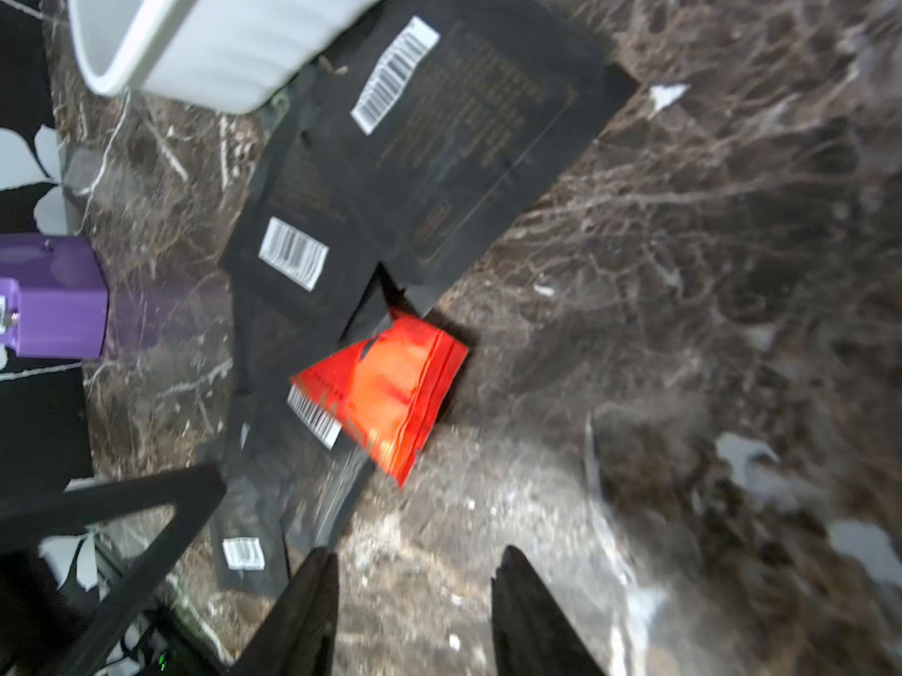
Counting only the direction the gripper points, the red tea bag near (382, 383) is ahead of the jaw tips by 2.2 inches.
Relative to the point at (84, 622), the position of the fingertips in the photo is higher.
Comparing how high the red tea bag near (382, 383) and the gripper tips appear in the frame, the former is higher.
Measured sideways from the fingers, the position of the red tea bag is 0.4 inches to the left.
